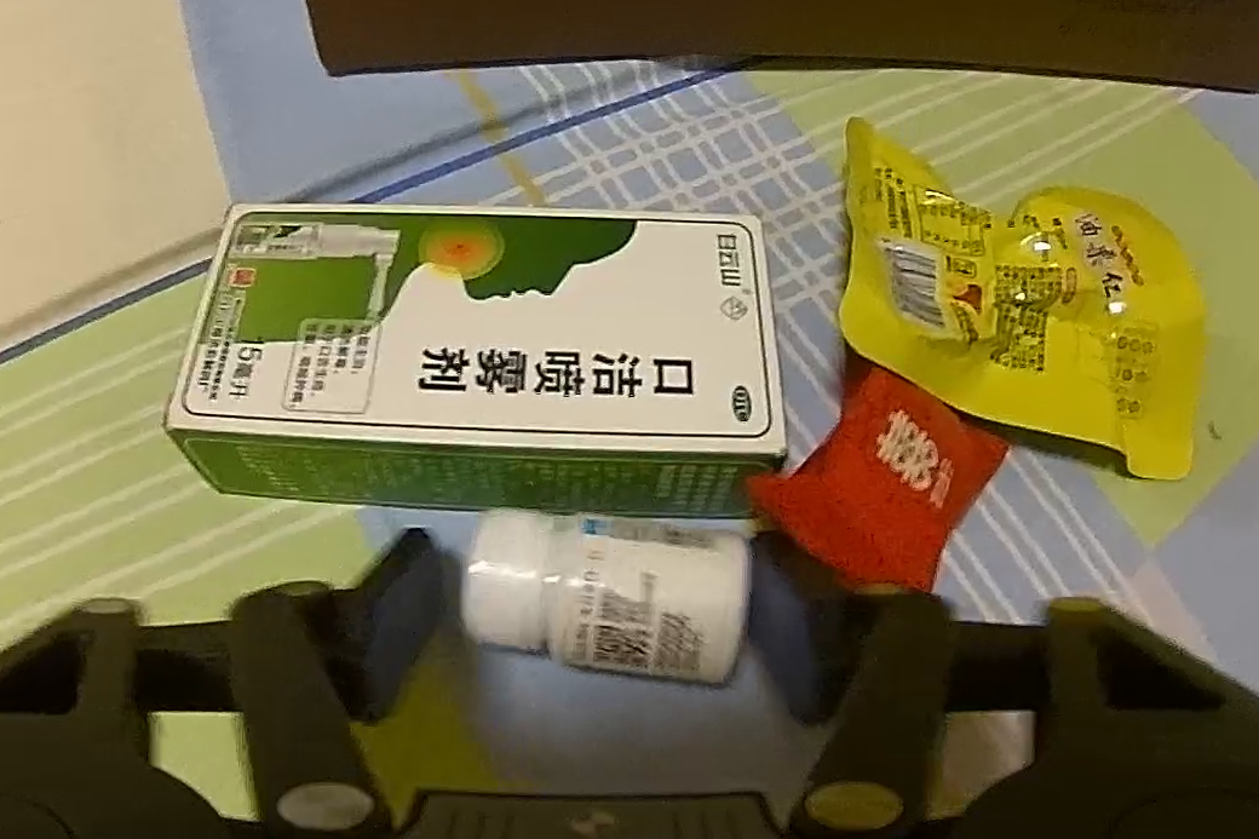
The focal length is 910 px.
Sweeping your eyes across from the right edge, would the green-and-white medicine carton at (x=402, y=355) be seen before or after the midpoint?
after
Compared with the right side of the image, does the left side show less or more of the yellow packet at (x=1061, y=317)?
less
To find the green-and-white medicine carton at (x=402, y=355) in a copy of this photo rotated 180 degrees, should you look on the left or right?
right
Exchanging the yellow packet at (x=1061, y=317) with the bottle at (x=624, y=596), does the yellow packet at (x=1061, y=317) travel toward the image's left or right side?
left
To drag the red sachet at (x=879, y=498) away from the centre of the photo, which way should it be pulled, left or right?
right
